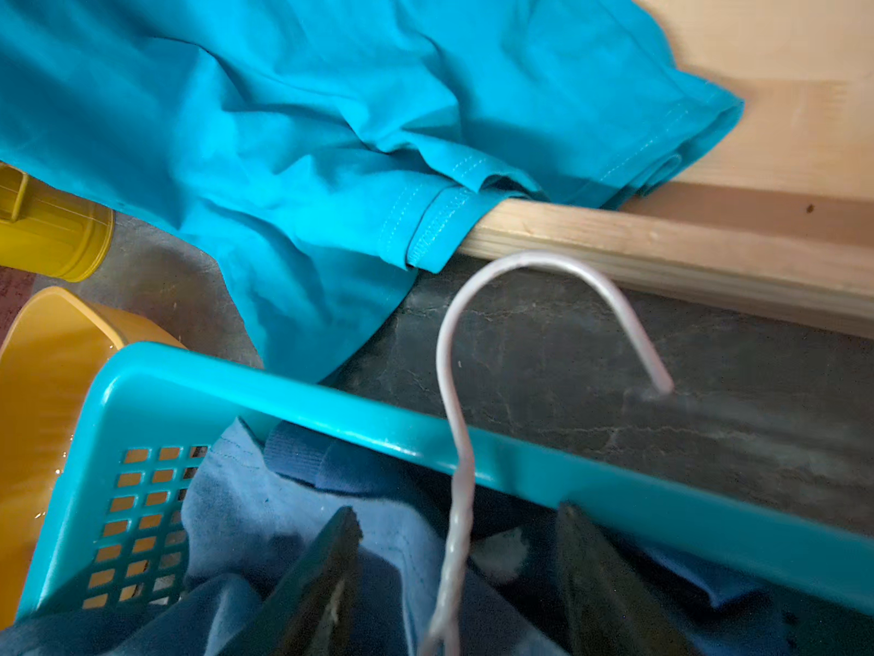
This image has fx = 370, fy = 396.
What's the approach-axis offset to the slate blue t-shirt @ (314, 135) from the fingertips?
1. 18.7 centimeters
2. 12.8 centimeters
1
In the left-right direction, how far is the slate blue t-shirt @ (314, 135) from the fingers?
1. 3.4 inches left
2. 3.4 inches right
1
